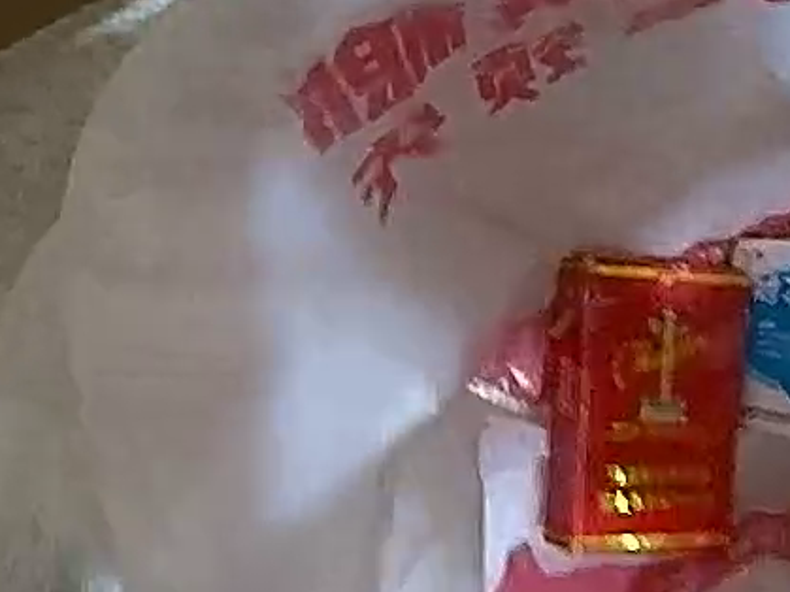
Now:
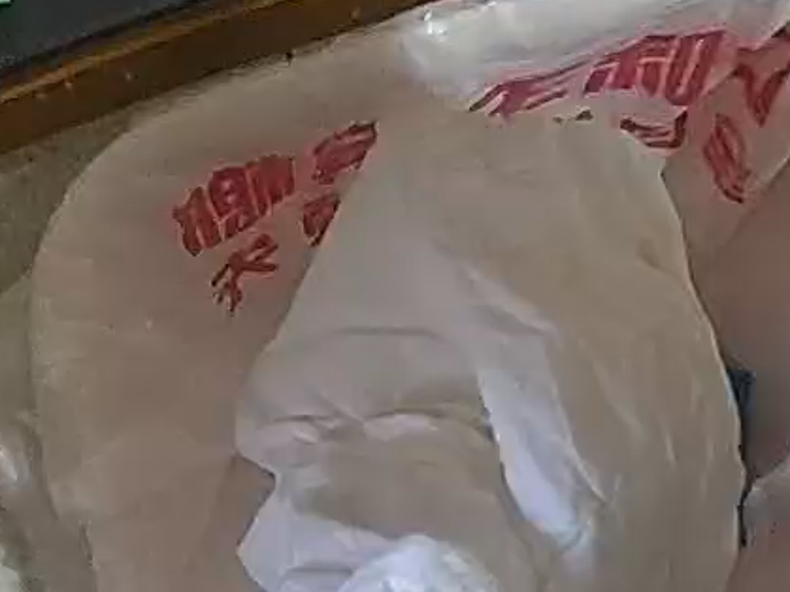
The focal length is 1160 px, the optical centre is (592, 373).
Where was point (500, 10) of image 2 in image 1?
out of view
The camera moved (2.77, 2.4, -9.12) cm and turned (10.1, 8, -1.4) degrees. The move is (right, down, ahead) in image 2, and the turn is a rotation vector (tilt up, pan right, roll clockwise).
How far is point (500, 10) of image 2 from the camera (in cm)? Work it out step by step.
Match in image 1: out of view, so can't triangulate
Depth ≈ 25.2 cm
